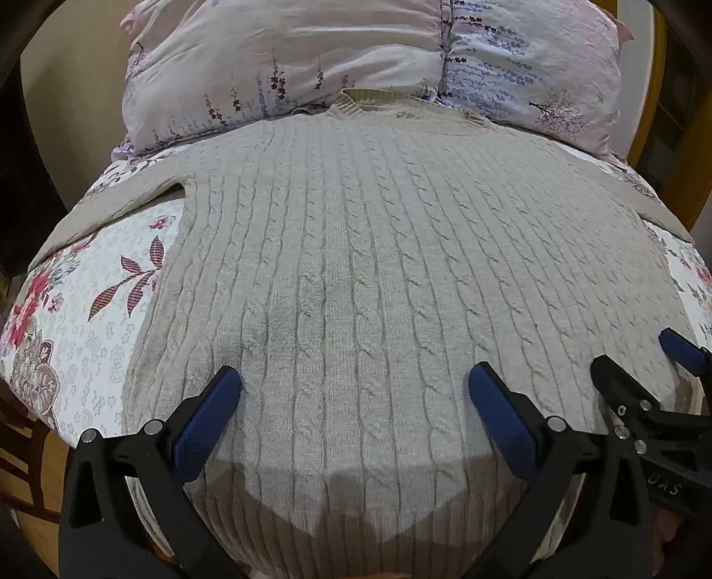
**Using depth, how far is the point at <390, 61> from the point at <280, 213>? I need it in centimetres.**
Around 28.6 centimetres

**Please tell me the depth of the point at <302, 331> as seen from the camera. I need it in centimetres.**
Around 12.4 centimetres

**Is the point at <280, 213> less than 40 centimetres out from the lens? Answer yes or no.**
Yes

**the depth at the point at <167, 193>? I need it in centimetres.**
Around 22.0 centimetres

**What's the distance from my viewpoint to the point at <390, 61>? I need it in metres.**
Around 0.269 metres

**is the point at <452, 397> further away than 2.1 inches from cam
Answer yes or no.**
Yes

